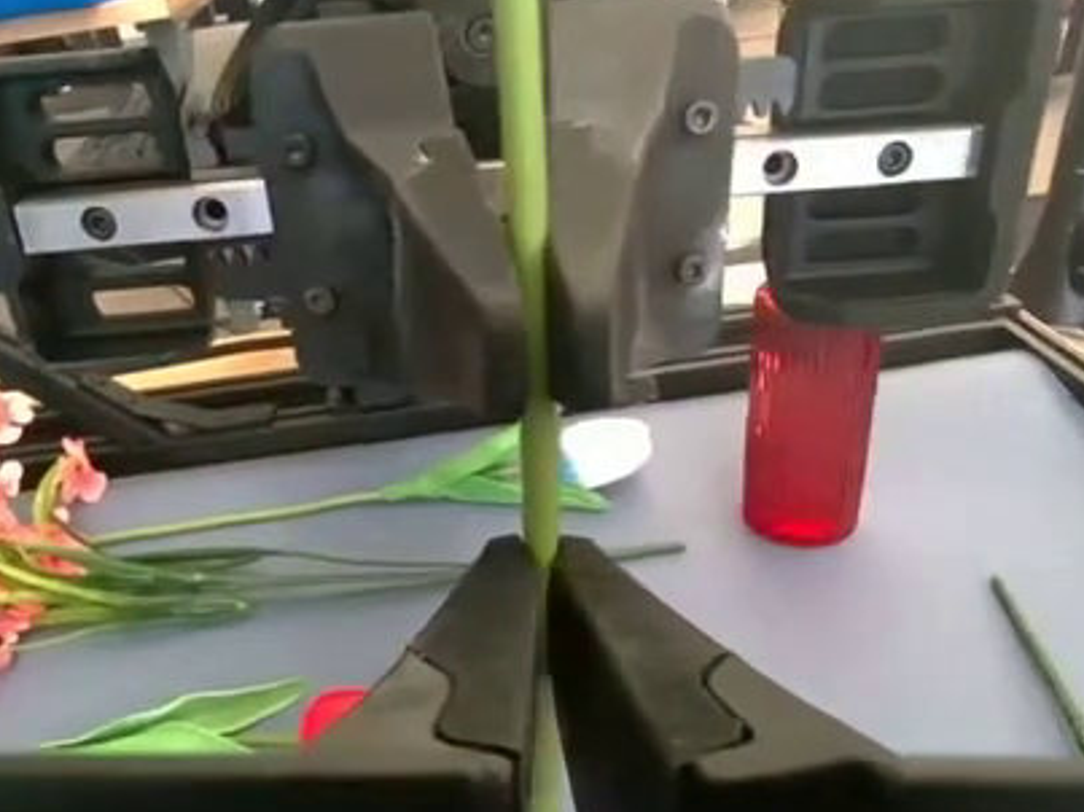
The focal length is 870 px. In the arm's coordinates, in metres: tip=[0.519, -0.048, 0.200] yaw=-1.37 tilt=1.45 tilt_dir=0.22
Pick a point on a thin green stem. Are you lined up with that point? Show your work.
Thin green stem: at (523, 213)
Spot straight below the gripper: (549, 583)
Error right in the picture ≈ 0.001 m
Error up in the picture ≈ 0.007 m
Picture right, in the arm's axes = (cos(yaw), sin(yaw)) = (cos(-1.37), sin(-1.37)) = (0.199, -0.980)
Picture up, in the arm's axes = (-sin(yaw), cos(yaw)) = (0.980, 0.199)
Move = error right × picture right + error up × picture up = 0.001 × (0.199, -0.980) + 0.007 × (0.980, 0.199) = (0.007, 0.000) m
Target = tip + move = (0.519, -0.048) + (0.007, 0.000) = (0.526, -0.048) m
Distance to move = √(0.007² + 0.000²) = 0.007 m
Lined up (within 0.02 m)? 0.007 < 0.02, so yes
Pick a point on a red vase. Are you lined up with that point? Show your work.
Red vase: at (813, 412)
Spot straight below the gripper: (549, 583)
Error right in the picture ≈ 0.117 m
Error up in the picture ≈ 0.231 m
Picture right, in the arm's axes = (cos(yaw), sin(yaw)) = (cos(-1.37), sin(-1.37)) = (0.199, -0.980)
Picture up, in the arm's axes = (-sin(yaw), cos(yaw)) = (0.980, 0.199)
Move = error right × picture right + error up × picture up = 0.117 × (0.199, -0.980) + 0.231 × (0.980, 0.199) = (0.250, -0.069) m
Target = tip + move = (0.519, -0.048) + (0.250, -0.069) = (0.769, -0.117) m
Distance to move = √(0.250² + (-0.069)²) = 0.259 m
Lined up (within 0.02 m)? 0.259 ≥ 0.02, so no
